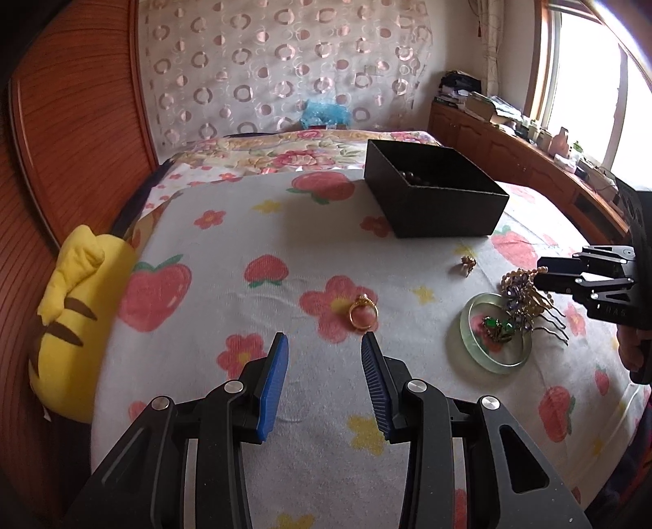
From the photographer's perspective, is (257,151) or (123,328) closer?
(123,328)

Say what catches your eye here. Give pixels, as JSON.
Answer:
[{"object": "bangle", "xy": [495, 332]}]

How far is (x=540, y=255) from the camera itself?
8.99 inches

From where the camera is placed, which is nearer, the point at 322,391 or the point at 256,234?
the point at 322,391

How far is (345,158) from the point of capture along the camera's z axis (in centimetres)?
101.9

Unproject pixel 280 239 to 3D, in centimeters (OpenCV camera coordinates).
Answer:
(-4.1, -3.4, 22.3)

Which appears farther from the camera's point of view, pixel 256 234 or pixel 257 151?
pixel 257 151

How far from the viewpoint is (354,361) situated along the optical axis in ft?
0.486

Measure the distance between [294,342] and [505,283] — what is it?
0.187m

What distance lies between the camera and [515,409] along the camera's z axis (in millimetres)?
118

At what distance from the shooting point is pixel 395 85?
1.549 metres

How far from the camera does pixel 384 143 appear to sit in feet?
0.885

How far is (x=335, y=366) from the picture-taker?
0.480ft

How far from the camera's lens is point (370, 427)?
0.120 m

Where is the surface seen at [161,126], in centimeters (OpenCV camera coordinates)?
(-133.3, -122.5, 143.4)

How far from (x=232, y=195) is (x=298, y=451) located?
272 millimetres

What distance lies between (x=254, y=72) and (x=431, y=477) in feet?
6.940

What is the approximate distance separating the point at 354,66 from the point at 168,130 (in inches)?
61.70
